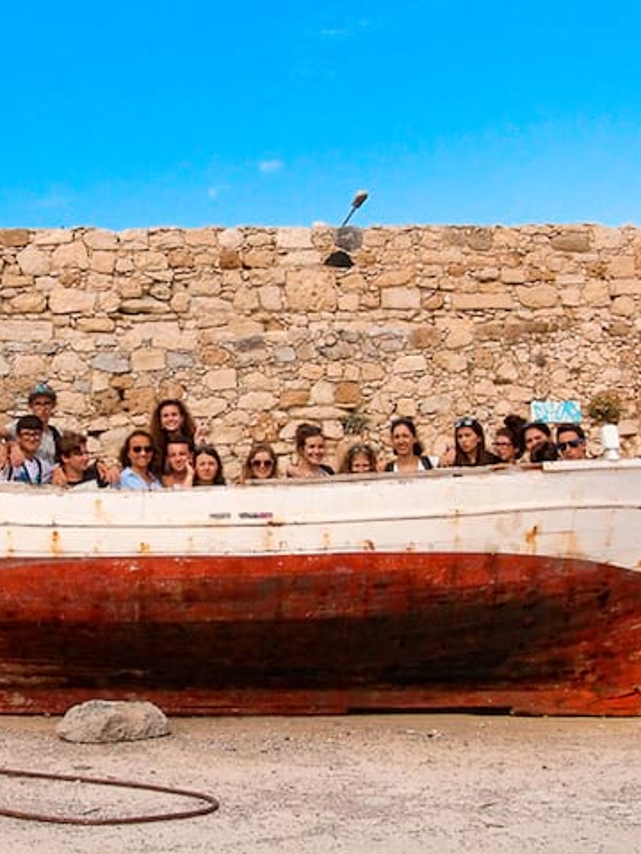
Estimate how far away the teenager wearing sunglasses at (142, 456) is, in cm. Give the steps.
Opposite edges: (139, 429), (139, 490)
Real size ≈ 31.5 cm
Apparent size = 490 - 429 = 61 px
Focal length ≈ 1290 px
Distance = focal length · real size / apparent size = 1290 · 31.5 / 61 = 666.1 cm
